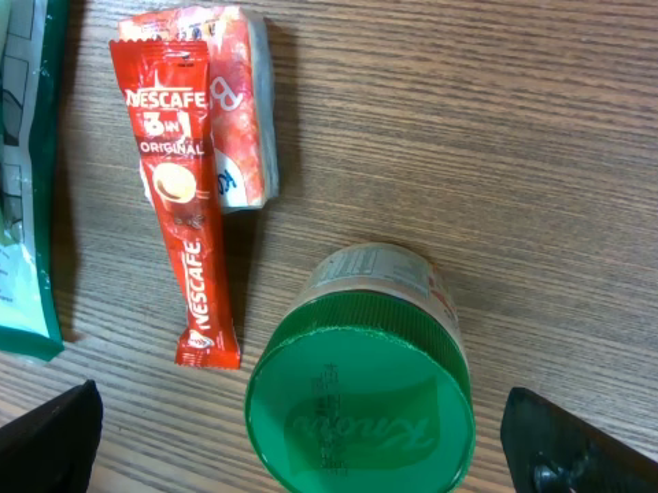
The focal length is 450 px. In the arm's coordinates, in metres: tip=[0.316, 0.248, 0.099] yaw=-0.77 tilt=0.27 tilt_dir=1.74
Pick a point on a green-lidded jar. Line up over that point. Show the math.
Green-lidded jar: at (358, 408)
Where the gripper would land: (322, 349)
Offset right in the image ~ 0.010 m
Offset up in the image ~ -0.017 m
Image right, in the arm's axes = (cos(yaw), sin(yaw)) = (cos(-0.77), sin(-0.77)) = (0.718, -0.696)
Image up, in the arm's axes = (-sin(yaw), cos(yaw)) = (0.696, 0.718)
Move = offset right * image right + offset up * image up = 0.010 * (0.718, -0.696) + (-0.017) * (0.696, 0.718) = (-0.005, -0.019) m
Goal = tip + move = (0.316, 0.248) + (-0.005, -0.019) = (0.311, 0.229) m
Distance to move = sqrt((-0.005)**2 + (-0.019)**2) = 0.01965 m
Already lined up (within 0.02 m)? 0.01965 < 0.02, so yes
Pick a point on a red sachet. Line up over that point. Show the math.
Red sachet: at (161, 67)
Where the gripper would land: (322, 349)
Offset right in the image ~ -0.065 m
Offset up in the image ~ 0.077 m
Image right, in the arm's axes = (cos(yaw), sin(yaw)) = (cos(-0.77), sin(-0.77)) = (0.718, -0.696)
Image up, in the arm's axes = (-sin(yaw), cos(yaw)) = (0.696, 0.718)
Move = offset right * image right + offset up * image up = -0.065 * (0.718, -0.696) + 0.077 * (0.696, 0.718) = (0.007, 0.101) m
Goal = tip + move = (0.316, 0.248) + (0.007, 0.101) = (0.323, 0.349) m
Distance to move = sqrt(0.007**2 + 0.101**2) = 0.101 m
Already lined up (within 0.02 m)? 0.101 >= 0.02, so no
